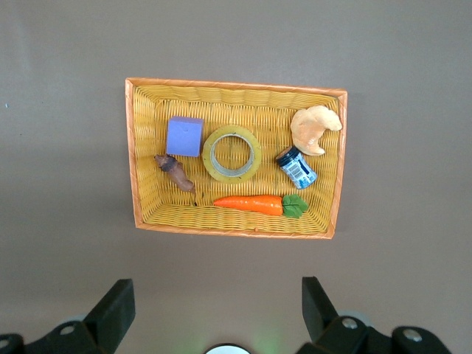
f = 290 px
Q: lateral offset of the yellow basket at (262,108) from the end effector's fingertips. Use a full sentence.
A: The side offset from the fingertips to the yellow basket works out to 6.3 centimetres right.
Q: The gripper must shift which way to line up with the small can, left or right? Use a full sentence.
A: The small can is positioned to the gripper's right.
Q: can u tell if the carrot at (266,204) is left or right of gripper
Use a full sentence.
A: To grasp the carrot at (266,204), the jaws have to slide right.
Q: Work out how the tool tip must move in its own frame to touch the purple cube. Use a full sentence.
A: Relative to the gripper's fingertips, the purple cube is positioned 8.0 centimetres left, 10.6 centimetres up and 36.0 centimetres forward.
